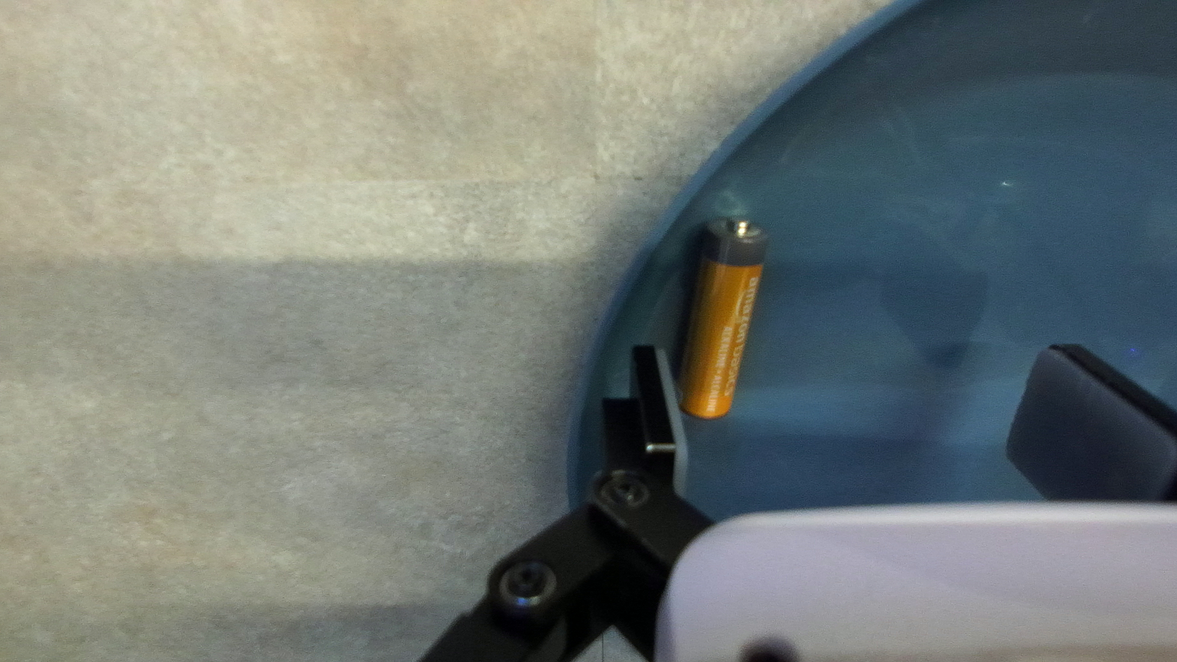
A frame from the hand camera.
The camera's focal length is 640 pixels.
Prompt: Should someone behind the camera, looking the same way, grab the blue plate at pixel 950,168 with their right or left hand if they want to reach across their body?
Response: left

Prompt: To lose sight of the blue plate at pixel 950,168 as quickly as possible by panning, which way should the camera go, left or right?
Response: left

